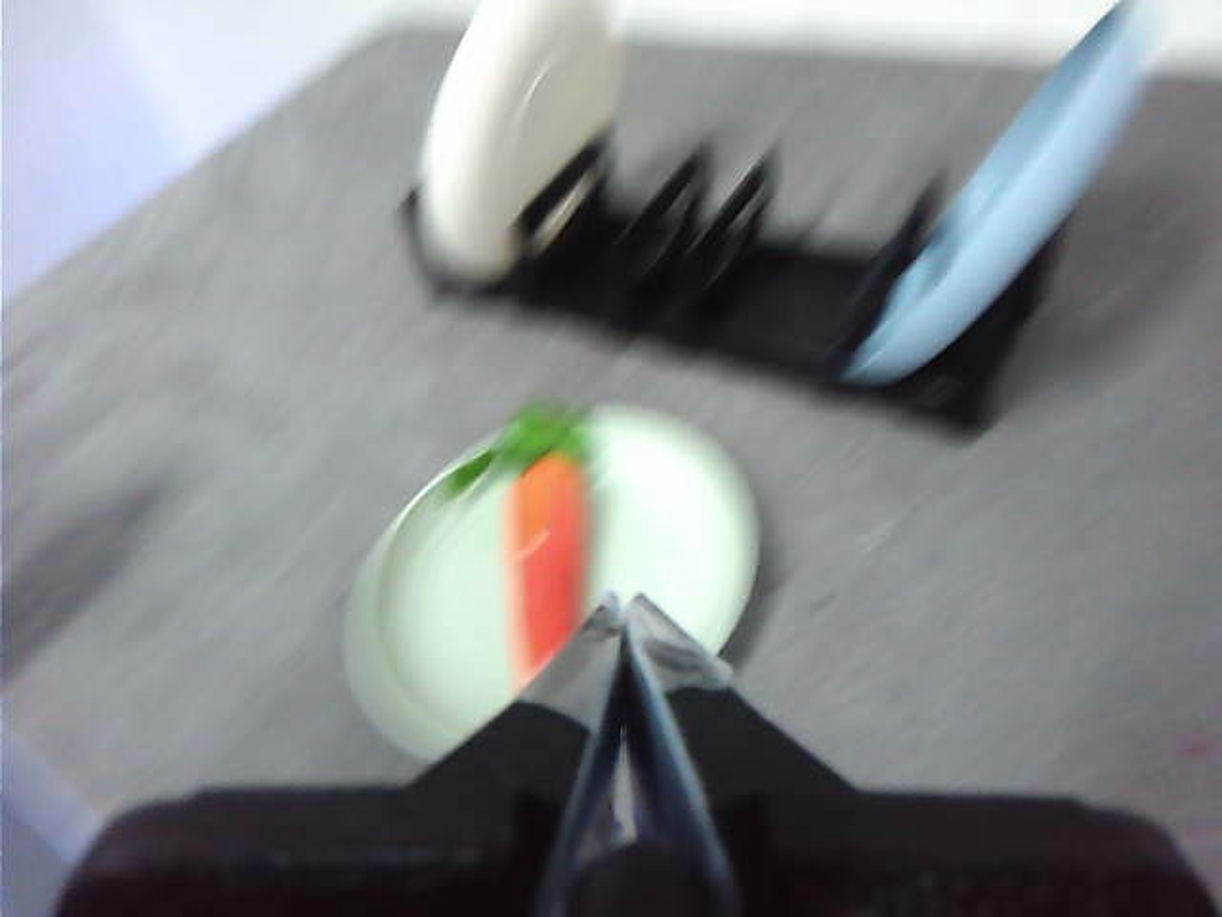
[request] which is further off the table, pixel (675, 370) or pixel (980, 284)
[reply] pixel (980, 284)
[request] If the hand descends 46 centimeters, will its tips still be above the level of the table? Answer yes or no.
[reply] no
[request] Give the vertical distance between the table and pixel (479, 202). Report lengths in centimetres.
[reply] approx. 10.7 centimeters
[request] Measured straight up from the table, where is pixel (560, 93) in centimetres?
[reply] approx. 13.6 centimeters
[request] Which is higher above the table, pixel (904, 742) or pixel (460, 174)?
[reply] pixel (460, 174)
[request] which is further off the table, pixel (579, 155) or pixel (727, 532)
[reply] pixel (579, 155)
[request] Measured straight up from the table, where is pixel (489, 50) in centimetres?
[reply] approx. 18.7 centimeters
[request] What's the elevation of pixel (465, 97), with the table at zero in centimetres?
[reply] approx. 17.1 centimeters
